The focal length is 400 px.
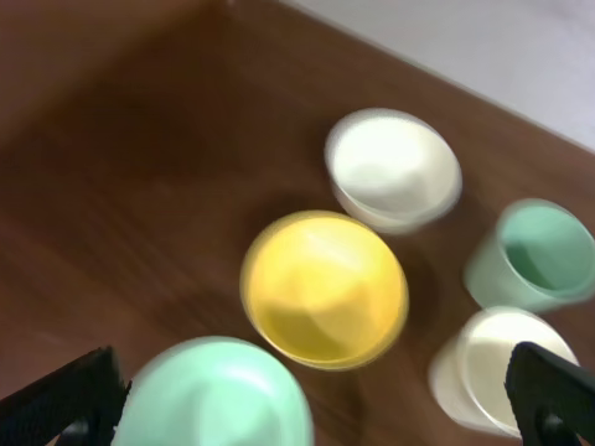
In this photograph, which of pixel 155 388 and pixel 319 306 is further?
pixel 319 306

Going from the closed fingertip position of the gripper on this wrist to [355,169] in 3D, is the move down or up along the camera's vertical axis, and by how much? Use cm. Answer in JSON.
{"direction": "up", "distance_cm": 8.7}

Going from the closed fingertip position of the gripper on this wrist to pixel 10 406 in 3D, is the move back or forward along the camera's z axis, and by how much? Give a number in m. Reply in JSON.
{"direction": "back", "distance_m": 0.027}

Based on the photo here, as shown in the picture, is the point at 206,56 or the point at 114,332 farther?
the point at 206,56

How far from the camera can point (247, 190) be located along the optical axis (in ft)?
1.265

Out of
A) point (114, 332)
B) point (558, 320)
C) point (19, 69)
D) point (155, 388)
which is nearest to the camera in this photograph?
point (155, 388)

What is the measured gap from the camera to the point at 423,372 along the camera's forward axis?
0.315 metres

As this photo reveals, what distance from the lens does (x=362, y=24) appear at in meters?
0.484

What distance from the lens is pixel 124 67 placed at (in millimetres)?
452

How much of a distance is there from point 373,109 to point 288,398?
1.023 feet

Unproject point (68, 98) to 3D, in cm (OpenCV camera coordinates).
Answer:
(-23.5, -12.8, 42.6)

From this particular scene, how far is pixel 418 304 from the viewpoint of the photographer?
13.42 inches

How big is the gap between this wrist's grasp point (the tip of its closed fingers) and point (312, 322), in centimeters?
23.7

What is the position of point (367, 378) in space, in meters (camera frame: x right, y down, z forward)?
(0.055, 0.122, 0.311)

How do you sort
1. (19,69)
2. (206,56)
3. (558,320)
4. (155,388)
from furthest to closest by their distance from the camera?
1. (206,56)
2. (19,69)
3. (558,320)
4. (155,388)

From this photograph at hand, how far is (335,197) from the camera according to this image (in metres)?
0.387

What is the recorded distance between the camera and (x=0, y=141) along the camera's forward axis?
0.395 meters

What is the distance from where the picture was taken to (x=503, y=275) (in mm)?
283

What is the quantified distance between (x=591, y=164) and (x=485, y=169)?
133 millimetres

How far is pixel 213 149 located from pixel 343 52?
210mm

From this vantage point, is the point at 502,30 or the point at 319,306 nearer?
the point at 319,306

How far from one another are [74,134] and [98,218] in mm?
102

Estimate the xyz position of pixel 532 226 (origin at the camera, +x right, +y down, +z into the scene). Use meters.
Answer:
(0.189, 0.002, 0.311)

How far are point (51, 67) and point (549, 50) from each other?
500 mm

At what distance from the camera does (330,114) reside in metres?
0.439

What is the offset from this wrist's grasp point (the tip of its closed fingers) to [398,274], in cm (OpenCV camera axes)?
(7.2, 0.5, 20.4)

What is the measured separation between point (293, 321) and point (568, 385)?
0.873 feet
